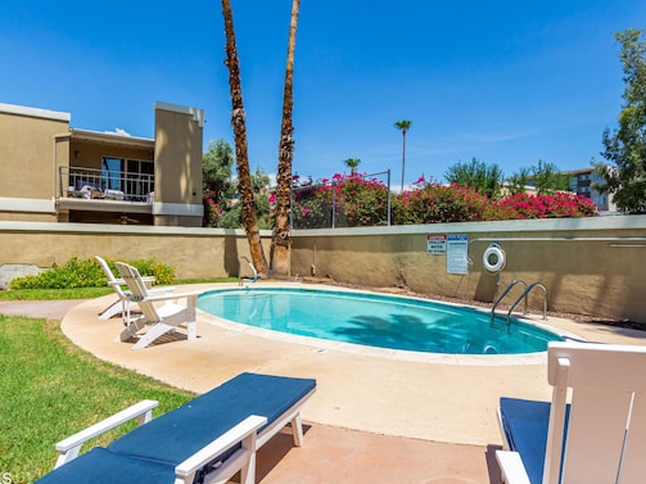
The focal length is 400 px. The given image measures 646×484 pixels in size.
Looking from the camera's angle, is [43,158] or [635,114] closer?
[635,114]

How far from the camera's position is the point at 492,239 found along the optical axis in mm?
9747

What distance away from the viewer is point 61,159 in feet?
62.2

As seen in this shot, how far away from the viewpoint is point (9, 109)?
17.8 m

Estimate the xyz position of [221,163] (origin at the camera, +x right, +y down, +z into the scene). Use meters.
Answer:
(-6.71, -5.22, 26.75)

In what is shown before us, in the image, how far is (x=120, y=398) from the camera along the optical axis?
374 centimetres

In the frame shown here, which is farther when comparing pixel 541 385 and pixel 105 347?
pixel 105 347

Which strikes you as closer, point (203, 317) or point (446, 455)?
point (446, 455)

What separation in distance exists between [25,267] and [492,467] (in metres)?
14.0

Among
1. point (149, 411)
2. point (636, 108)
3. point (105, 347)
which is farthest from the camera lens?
point (636, 108)

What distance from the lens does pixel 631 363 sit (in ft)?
4.27

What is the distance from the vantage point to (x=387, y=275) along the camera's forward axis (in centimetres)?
1251

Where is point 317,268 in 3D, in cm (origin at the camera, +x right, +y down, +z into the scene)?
(-18, 100, 1515)

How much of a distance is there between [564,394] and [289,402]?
71.6 inches

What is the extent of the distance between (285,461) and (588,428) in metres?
1.97

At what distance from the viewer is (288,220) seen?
1476 centimetres

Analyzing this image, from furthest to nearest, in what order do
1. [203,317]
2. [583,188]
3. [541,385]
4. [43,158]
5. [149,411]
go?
[583,188] → [43,158] → [203,317] → [541,385] → [149,411]

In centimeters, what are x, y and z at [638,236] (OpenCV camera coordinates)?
(594, -10, 741)

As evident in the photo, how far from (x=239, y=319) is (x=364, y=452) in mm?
6778

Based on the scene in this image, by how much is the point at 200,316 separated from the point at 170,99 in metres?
15.9

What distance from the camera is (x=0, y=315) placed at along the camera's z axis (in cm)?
777

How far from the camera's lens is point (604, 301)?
7.94 m

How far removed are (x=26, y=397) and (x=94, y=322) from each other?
12.1 feet
